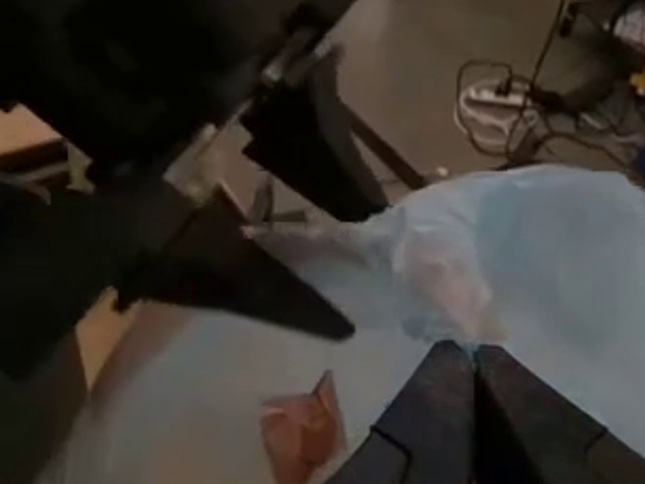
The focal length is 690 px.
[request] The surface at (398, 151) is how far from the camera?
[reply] Its depth is about 216.4 centimetres.
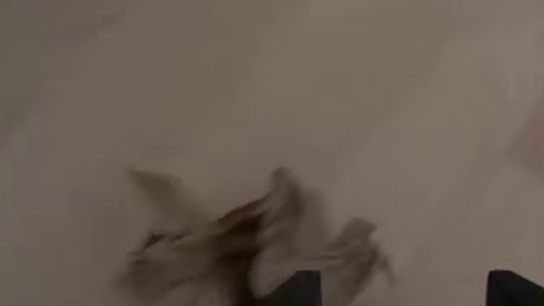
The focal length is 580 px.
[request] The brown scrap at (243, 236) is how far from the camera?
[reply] Its depth is about 17.2 centimetres.
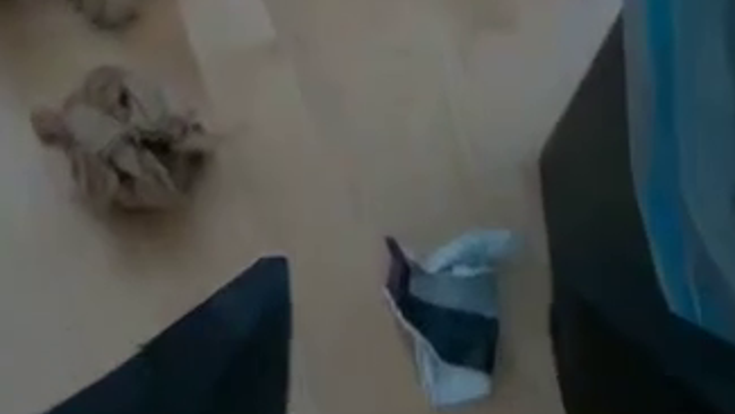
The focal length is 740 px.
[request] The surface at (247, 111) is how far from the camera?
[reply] Its depth is about 35.6 centimetres.
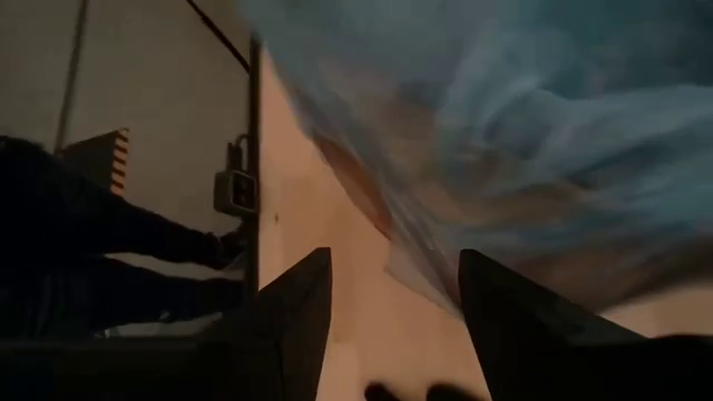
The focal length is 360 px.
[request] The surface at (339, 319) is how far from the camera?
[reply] Its depth is about 43.2 centimetres.
